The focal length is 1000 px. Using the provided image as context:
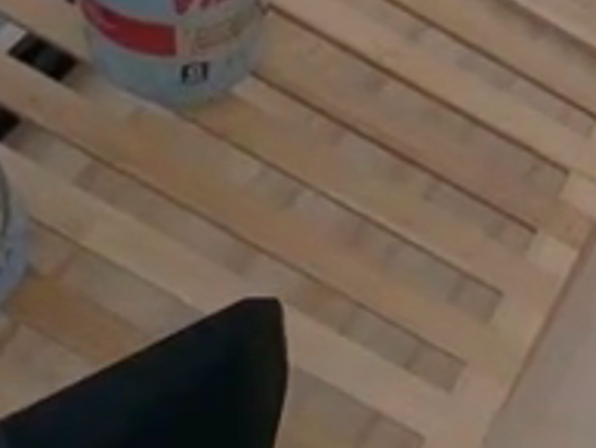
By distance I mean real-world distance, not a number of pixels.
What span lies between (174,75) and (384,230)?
0.082 metres

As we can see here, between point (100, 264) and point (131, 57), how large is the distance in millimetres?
63

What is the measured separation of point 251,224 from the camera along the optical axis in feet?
1.090

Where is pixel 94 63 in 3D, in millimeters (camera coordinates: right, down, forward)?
(-63, -52, 350)

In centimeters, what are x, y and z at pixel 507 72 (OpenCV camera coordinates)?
(7.7, -5.6, 36.5)

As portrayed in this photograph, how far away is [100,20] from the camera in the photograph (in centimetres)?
31.6

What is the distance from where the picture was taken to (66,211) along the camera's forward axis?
0.332m

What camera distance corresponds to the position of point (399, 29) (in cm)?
36.9

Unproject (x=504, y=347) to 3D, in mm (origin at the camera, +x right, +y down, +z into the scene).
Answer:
(66, 40, 319)

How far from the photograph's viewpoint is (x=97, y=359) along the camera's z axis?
0.314 meters

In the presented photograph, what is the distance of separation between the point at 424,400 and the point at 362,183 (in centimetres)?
7.5

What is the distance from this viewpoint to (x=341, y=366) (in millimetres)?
314

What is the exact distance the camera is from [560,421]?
0.480m

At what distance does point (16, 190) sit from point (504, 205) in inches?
5.97

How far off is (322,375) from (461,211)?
74 millimetres

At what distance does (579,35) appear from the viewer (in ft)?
1.213

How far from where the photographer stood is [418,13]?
36.9 centimetres

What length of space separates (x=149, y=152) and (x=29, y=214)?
0.039 meters
